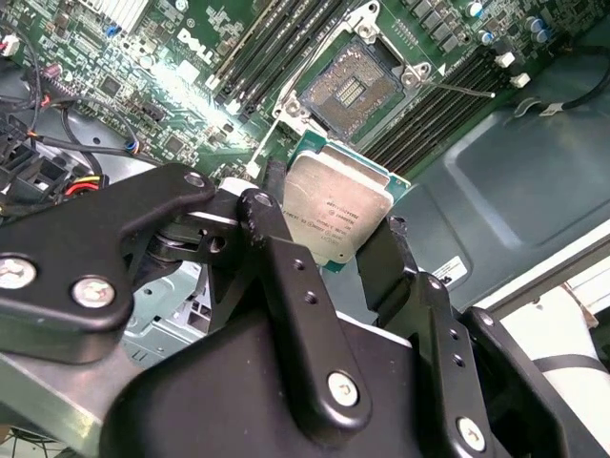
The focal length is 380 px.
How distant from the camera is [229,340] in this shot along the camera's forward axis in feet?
0.227

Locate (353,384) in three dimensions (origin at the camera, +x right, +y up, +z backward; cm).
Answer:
(0.8, -2.7, -6.5)

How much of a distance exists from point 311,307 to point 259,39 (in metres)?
0.228

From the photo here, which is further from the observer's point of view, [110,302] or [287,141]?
[287,141]

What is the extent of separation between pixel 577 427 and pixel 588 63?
246 millimetres

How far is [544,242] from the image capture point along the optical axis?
0.636ft

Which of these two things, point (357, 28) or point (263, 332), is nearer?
point (263, 332)

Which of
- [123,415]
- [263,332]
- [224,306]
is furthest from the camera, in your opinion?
[224,306]

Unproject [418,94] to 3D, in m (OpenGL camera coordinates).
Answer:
(0.085, 0.097, -0.277)

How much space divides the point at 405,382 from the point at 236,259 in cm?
5.7

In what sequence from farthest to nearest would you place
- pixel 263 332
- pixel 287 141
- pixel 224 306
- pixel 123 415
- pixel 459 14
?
pixel 287 141 → pixel 459 14 → pixel 224 306 → pixel 263 332 → pixel 123 415

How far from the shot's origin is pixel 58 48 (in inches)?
10.03

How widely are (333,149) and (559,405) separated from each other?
99 millimetres

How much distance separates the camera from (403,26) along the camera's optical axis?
0.251 meters

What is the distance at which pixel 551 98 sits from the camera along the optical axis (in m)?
0.250

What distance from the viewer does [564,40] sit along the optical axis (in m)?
0.256

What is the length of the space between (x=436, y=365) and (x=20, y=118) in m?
0.313

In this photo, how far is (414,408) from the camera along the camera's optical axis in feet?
0.252

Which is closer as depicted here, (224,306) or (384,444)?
(384,444)

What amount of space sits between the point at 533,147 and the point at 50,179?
313 millimetres

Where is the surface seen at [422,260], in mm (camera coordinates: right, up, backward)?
(80, -23, -254)

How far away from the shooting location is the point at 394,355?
8.8 cm

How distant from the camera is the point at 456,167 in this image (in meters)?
0.287
